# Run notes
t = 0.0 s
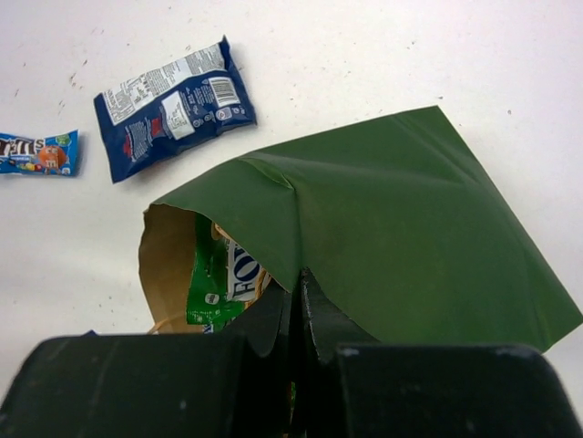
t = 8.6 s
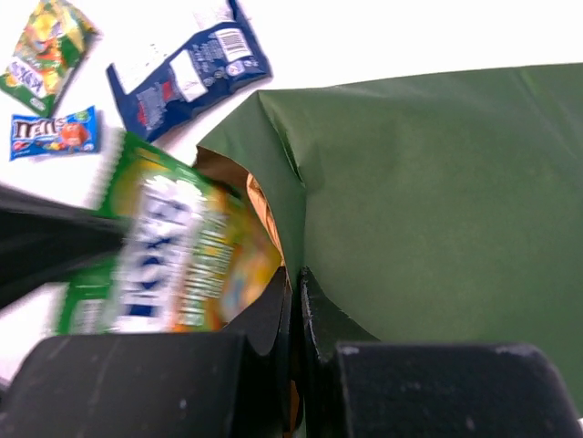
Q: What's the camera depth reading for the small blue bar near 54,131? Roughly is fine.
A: 0.47 meters.
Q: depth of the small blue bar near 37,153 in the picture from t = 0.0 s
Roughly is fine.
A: 0.47 meters.
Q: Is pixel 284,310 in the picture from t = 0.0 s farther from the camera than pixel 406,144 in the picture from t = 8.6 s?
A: Nope.
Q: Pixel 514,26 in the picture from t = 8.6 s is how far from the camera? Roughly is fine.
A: 0.35 meters.
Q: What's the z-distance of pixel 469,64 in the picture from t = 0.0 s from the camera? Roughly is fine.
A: 0.42 meters.
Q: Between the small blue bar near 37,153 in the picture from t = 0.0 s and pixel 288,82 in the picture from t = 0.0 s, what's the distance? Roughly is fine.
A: 0.34 meters.
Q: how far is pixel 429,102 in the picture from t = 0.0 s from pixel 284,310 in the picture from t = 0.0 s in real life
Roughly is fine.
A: 0.39 meters.
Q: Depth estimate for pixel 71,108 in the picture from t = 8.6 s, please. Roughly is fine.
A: 0.51 meters.
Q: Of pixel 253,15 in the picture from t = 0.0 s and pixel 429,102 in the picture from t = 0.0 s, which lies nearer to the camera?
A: Pixel 429,102 in the picture from t = 0.0 s.
